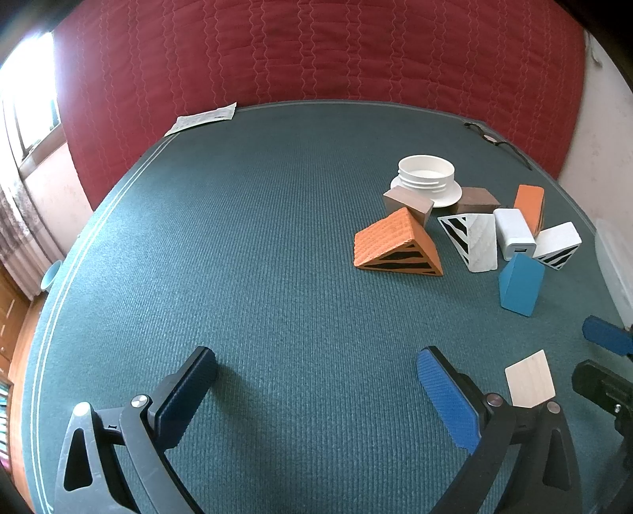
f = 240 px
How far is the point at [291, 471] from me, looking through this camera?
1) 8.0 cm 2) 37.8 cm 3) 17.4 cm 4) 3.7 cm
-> 1
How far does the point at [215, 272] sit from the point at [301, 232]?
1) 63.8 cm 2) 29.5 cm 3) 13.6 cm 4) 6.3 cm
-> 4
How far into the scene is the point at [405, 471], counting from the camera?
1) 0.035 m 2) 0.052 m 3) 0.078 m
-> 3
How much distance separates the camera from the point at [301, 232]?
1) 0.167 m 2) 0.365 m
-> 1
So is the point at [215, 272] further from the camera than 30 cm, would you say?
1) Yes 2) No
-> 2
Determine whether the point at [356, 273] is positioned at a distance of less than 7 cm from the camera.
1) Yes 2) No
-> 2
